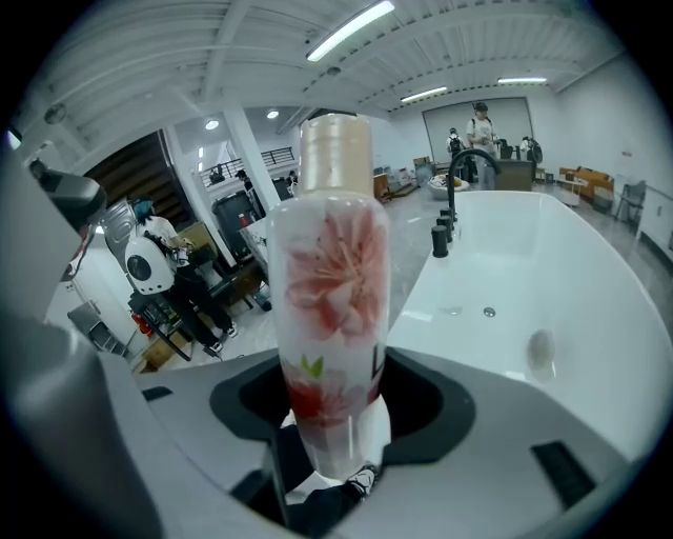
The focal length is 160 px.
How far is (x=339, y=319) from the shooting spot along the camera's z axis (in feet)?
0.21

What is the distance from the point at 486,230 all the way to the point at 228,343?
201.9 centimetres

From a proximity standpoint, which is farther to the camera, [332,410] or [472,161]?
[472,161]

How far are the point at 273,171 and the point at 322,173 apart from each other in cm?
785.4

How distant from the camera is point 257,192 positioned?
2.09 meters

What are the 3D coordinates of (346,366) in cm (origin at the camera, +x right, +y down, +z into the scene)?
(0.3, 4.6, 6.8)

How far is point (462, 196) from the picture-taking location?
896 mm

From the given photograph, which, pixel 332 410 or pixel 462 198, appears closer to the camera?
pixel 332 410

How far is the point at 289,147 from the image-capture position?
20.407 ft

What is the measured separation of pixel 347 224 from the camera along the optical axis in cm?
6.1

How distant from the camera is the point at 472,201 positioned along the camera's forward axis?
0.76 metres

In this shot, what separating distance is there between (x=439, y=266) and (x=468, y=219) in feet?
1.34

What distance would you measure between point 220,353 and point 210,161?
758.0 centimetres

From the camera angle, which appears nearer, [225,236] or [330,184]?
[330,184]

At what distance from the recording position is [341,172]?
0.07 meters

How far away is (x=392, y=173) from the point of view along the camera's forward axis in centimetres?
533.3

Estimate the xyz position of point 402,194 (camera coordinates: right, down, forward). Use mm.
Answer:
(1776, -2168, 4155)
